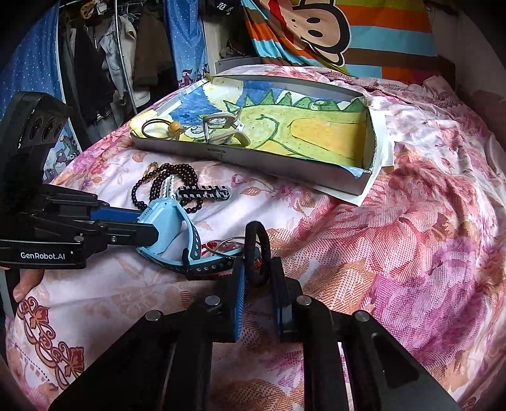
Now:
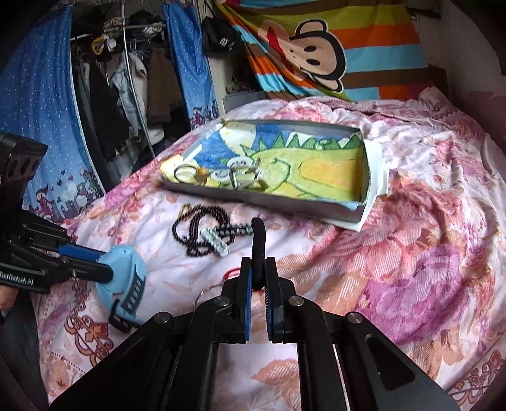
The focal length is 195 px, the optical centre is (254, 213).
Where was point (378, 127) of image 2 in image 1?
[380, 102]
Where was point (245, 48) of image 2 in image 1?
[243, 13]
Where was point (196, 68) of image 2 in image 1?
[189, 30]
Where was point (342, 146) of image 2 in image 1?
[341, 109]
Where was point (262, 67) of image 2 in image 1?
[259, 33]
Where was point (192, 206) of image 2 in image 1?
[159, 165]
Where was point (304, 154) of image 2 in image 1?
[296, 112]
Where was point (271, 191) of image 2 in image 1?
[253, 148]
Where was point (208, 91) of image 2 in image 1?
[200, 54]
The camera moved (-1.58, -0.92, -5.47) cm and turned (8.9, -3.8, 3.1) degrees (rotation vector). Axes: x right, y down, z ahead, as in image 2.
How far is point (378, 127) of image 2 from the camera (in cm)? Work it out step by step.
Match in image 1: (380, 102)
Lens distortion: too large to triangulate
Depth ≈ 55.4 cm
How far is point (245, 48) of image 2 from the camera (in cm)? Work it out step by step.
Match in image 1: (243, 13)
Lens distortion: too large to triangulate
Depth ≈ 102.1 cm
